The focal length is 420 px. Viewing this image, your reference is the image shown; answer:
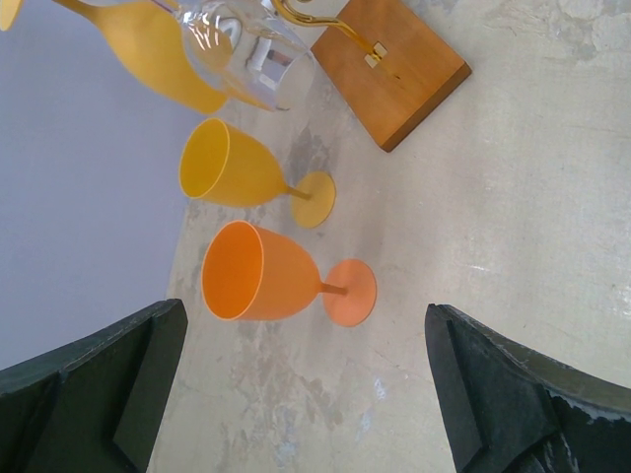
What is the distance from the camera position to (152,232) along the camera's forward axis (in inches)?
28.16

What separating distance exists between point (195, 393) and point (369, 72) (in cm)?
50.0

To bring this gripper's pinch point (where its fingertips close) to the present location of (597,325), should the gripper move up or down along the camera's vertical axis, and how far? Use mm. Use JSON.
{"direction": "down", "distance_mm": 42}

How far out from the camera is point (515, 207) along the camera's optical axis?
0.37m

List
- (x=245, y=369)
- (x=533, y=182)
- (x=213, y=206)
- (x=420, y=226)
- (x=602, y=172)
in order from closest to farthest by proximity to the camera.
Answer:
(x=602, y=172) → (x=533, y=182) → (x=420, y=226) → (x=245, y=369) → (x=213, y=206)

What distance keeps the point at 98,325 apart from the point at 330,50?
53.6 centimetres

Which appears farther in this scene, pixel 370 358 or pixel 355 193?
pixel 355 193

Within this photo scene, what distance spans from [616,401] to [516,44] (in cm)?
42.5

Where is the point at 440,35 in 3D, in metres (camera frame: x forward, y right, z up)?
(0.464, 0.138, 0.221)

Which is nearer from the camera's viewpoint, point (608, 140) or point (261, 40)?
point (261, 40)

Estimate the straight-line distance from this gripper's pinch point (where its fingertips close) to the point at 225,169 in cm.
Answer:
27.4

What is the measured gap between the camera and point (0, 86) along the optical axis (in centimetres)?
55.6

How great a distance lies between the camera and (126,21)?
335mm

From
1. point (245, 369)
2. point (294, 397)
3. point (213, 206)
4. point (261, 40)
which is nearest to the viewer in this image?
point (261, 40)

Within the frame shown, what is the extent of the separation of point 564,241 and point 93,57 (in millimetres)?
664

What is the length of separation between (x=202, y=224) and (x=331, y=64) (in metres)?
0.33

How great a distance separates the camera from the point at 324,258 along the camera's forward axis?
507 millimetres

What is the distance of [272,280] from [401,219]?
17.5 cm

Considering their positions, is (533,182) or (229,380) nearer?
(533,182)

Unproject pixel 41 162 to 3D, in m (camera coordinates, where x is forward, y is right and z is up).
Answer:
(0.595, -0.381, 0.103)

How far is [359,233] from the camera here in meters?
0.48

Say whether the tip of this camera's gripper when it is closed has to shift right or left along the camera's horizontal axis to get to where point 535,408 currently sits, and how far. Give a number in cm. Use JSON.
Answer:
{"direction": "right", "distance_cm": 4.2}

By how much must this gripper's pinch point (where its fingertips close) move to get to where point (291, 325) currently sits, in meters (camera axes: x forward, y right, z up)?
(0.372, -0.025, -0.084)

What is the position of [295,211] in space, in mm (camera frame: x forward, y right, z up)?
(555, -26, 33)

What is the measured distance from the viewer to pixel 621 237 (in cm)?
31.3

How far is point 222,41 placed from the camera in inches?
11.46

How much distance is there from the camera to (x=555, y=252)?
1.123ft
